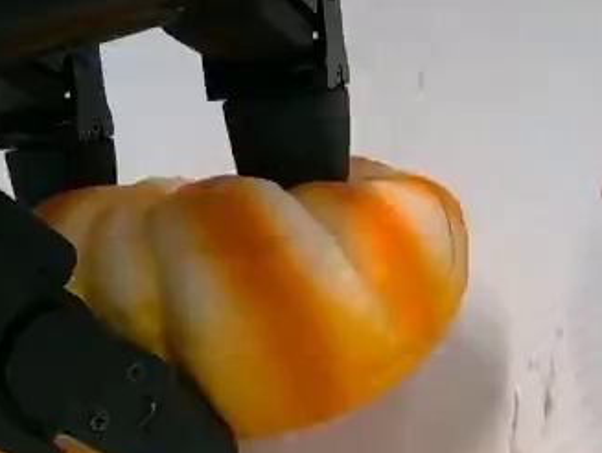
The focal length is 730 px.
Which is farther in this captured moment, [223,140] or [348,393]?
[223,140]

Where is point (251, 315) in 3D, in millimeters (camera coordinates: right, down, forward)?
(-8, 14, 112)

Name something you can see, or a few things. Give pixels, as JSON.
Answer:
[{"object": "small orange-and-white striped bread", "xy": [262, 286]}]

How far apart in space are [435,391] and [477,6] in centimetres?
22.1

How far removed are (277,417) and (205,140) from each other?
20.4cm

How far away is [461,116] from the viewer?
0.850 feet

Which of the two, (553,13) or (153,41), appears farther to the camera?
(153,41)

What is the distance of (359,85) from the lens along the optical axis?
303mm

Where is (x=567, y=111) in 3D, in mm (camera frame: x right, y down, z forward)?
(86, -38, 242)

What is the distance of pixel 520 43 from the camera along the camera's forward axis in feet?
0.953

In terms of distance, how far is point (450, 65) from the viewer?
0.964ft

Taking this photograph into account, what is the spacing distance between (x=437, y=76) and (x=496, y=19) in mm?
49

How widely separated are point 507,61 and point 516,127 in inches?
2.00

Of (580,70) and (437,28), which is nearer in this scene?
(580,70)

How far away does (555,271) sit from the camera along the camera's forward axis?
0.186 metres

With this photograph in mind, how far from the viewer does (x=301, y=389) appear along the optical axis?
4.55 inches

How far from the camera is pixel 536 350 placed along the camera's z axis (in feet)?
0.550

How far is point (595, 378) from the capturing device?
157 millimetres
